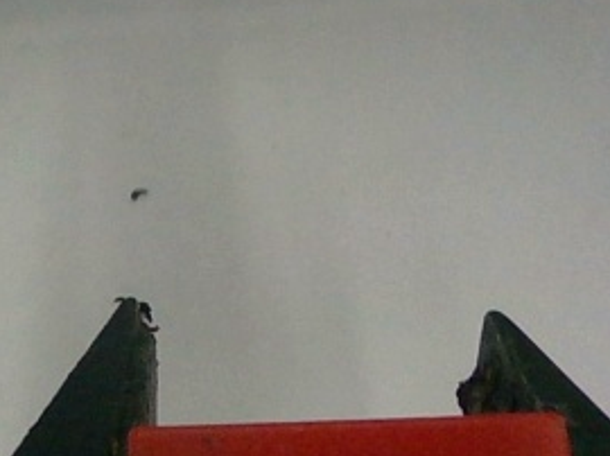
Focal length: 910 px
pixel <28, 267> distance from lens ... 33.4 cm
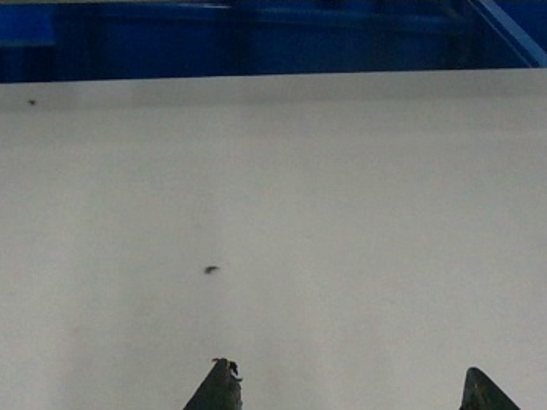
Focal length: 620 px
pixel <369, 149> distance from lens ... 40.8 cm
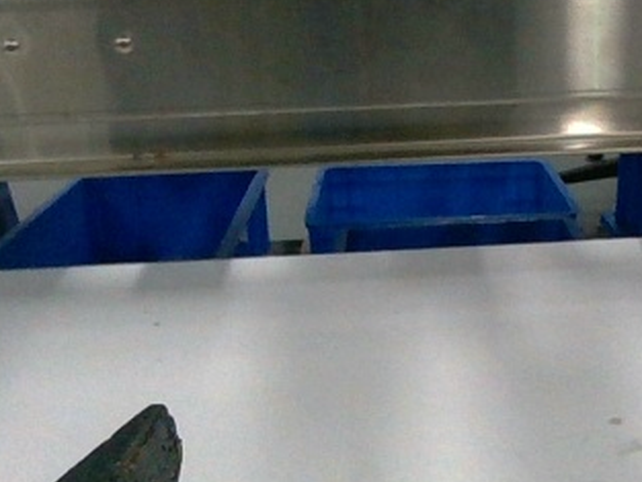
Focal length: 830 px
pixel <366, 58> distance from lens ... 44.9 cm
